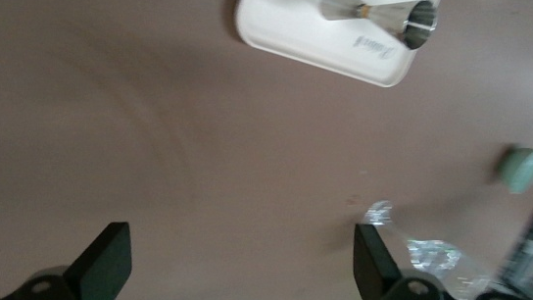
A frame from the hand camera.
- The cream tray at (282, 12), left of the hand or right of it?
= right
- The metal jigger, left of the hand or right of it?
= right
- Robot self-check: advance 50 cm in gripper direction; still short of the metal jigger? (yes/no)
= No.
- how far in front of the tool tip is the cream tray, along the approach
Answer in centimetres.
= 24.8
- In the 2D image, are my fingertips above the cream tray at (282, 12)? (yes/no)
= No.
